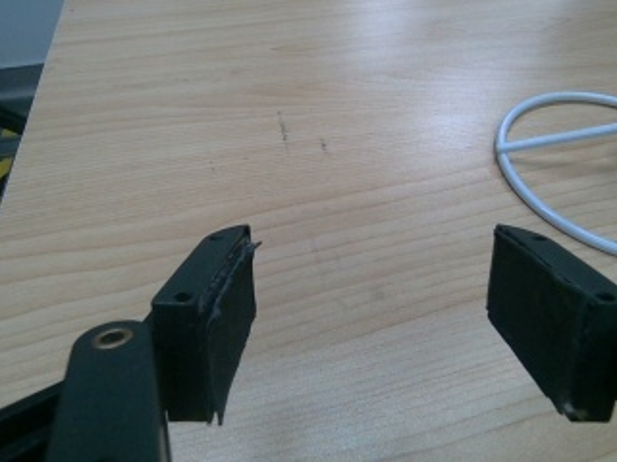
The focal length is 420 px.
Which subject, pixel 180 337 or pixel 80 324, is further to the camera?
pixel 80 324

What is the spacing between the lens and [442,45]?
12.46 inches

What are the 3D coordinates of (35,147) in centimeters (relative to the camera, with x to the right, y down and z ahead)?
(-15.8, -4.9, 24.9)

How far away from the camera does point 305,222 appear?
0.206m

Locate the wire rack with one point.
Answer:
(614,181)

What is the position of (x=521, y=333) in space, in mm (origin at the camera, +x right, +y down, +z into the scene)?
(45, 22, 86)

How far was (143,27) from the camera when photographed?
1.130ft

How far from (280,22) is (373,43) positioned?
0.269ft

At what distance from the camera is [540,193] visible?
8.45 inches

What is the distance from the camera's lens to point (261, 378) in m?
0.158

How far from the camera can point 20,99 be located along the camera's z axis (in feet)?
4.515

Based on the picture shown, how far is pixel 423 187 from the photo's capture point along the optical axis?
0.219 metres

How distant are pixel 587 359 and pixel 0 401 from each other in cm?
18.5

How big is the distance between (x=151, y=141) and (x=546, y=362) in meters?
0.233

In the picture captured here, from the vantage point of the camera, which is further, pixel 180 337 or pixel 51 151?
pixel 51 151

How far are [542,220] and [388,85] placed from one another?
138mm

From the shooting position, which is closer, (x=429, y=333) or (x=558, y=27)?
(x=429, y=333)

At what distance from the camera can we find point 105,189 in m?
0.225
